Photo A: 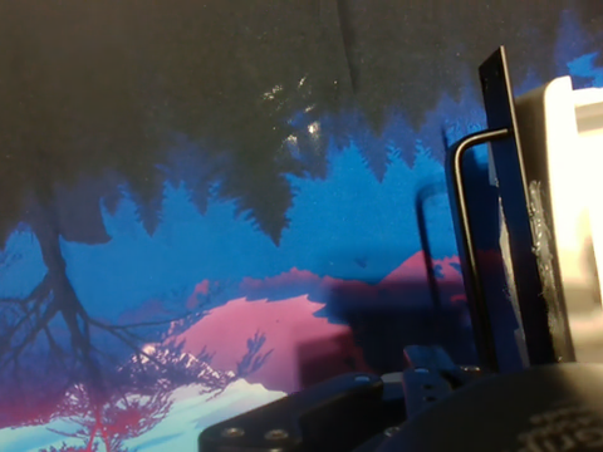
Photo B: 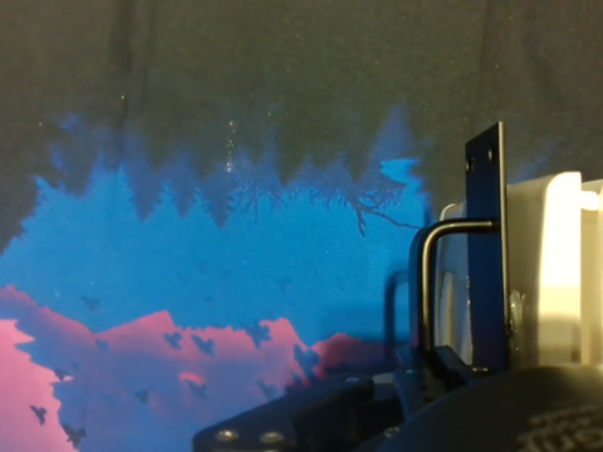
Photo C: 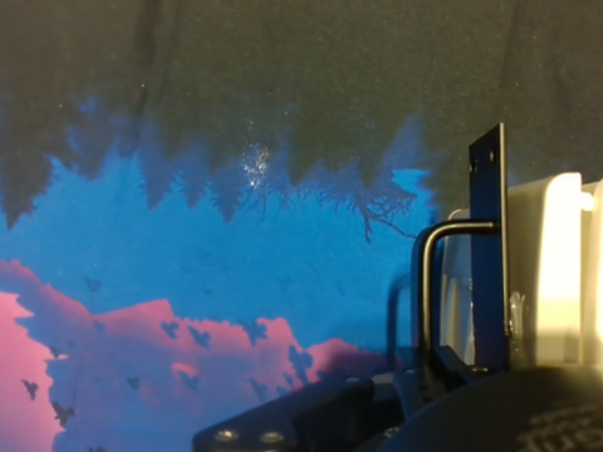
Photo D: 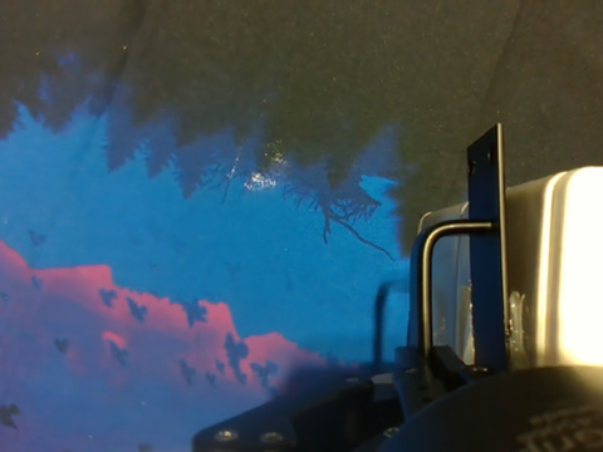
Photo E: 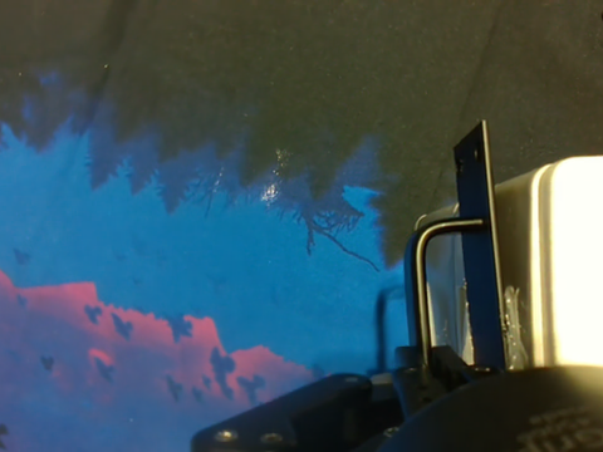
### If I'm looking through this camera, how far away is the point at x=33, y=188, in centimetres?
36.8 cm

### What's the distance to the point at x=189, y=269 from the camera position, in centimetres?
36.7 cm

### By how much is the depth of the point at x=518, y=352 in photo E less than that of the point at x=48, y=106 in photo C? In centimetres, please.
18.5 cm

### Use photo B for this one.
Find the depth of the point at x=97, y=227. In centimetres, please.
36.9 cm

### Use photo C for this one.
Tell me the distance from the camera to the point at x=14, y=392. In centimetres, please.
36.9 cm

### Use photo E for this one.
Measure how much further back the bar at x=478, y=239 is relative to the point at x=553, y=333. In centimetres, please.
3.4 cm

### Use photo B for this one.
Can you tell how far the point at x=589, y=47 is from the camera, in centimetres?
37.9 cm

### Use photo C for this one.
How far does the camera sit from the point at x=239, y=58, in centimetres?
37.4 cm

